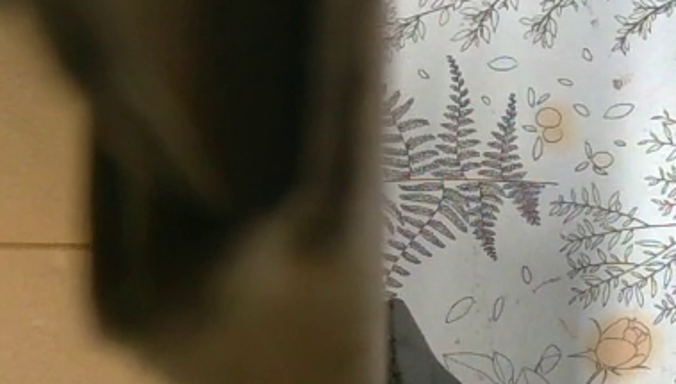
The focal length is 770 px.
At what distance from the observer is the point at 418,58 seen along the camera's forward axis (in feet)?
0.965

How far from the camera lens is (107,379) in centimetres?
19.3

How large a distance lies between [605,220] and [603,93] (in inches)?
1.83

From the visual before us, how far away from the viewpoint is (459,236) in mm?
275

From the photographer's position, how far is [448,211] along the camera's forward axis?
27.8 cm

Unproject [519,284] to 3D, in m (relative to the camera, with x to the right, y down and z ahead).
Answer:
(0.064, 0.033, 0.266)

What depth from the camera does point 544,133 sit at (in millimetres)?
277

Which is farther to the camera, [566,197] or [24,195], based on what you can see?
[566,197]

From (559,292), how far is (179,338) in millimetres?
136

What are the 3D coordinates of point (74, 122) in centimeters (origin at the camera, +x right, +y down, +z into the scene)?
(-6.8, -1.8, 20.3)

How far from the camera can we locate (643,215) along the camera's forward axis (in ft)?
0.861

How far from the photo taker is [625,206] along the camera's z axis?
26.5 centimetres

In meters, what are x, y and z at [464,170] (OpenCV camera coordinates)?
(0.046, -0.008, 0.280)

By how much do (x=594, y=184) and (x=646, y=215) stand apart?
0.020 m

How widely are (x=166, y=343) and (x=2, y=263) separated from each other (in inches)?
1.89

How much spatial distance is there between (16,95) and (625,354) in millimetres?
203

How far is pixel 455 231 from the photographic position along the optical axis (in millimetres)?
276

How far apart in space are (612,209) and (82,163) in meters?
0.174

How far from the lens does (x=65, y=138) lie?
0.203 metres

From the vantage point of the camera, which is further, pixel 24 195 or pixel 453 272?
pixel 453 272
